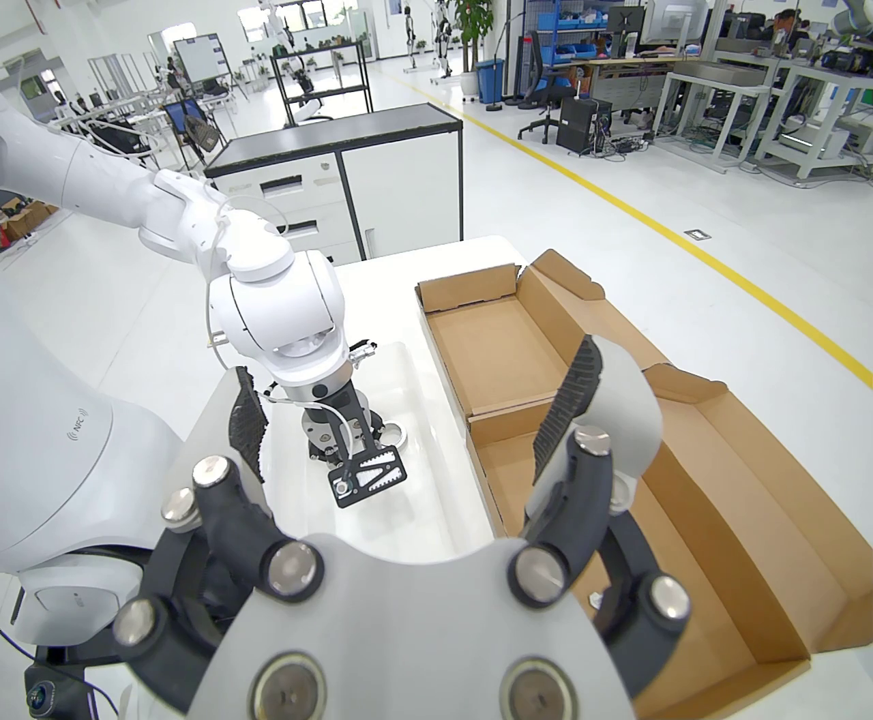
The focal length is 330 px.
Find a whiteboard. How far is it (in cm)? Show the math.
Location: (201, 53)
Opposite edges: (195, 36), (209, 78)
Size in pixels = sqrt((209 - 195)**2 + (78 - 36)**2) = 44 px
Actual size ~ 57.2 cm
Depth = focal length * actual size / size in pixels = 330 * 57.2 / 44 = 429.0 cm
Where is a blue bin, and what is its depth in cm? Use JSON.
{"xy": [489, 86], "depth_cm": 449.6}
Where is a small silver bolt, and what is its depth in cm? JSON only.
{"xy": [134, 621], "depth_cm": 5.4}
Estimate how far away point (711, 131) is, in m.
3.115
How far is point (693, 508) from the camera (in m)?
0.341
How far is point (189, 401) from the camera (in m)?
1.485
